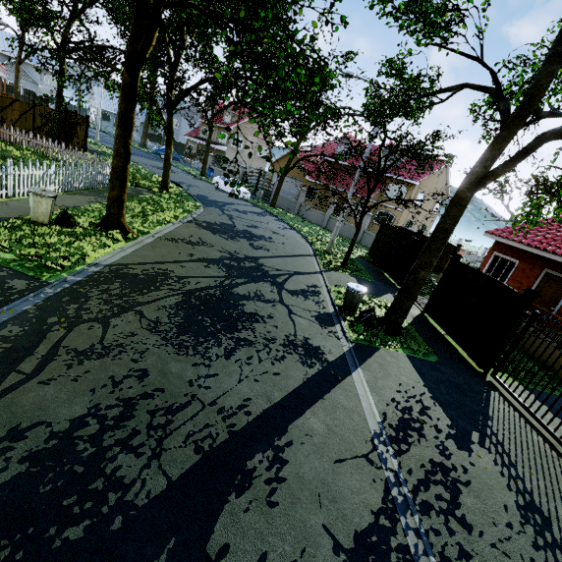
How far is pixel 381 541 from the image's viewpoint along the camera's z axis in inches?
148

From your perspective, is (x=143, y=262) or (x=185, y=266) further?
(x=185, y=266)

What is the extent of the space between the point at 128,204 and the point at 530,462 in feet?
51.6

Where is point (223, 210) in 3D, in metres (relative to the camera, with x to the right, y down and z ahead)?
(-3.86, -4.63, 21.01)

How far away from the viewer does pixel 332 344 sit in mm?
8201

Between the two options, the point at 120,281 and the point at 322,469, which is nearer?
the point at 322,469

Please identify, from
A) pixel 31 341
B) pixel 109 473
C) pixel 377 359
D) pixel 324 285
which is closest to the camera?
pixel 109 473

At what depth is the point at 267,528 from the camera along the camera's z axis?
344 cm

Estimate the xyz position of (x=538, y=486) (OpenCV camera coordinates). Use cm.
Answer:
(445, 356, 545)

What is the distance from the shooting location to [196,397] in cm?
490

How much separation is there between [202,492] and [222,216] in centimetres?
1698

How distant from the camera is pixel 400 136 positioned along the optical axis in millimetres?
11211

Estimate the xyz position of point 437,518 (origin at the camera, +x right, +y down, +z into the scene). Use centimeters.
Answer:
(217, 330, 430)

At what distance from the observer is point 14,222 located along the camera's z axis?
8489 mm

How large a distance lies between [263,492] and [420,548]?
2.07m

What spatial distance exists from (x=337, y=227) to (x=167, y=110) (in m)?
12.4

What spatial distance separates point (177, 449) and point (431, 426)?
487 centimetres

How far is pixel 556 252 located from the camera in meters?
13.9

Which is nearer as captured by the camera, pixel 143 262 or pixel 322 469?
pixel 322 469

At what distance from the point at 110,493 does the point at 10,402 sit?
6.08 ft

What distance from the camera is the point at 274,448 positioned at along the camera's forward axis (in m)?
4.49

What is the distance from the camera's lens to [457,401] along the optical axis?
24.0 ft

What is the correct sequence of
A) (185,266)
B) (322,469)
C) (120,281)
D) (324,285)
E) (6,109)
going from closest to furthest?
(322,469) < (120,281) < (185,266) < (324,285) < (6,109)
